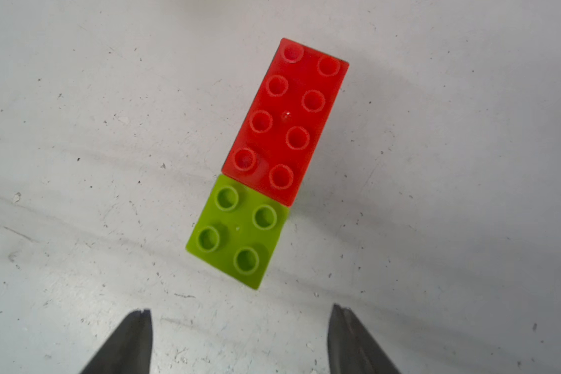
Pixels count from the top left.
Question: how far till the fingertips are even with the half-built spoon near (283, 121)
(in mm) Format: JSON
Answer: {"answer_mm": 65}

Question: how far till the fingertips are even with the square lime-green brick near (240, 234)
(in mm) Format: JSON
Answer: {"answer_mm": 36}

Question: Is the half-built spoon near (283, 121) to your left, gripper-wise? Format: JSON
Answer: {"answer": false}

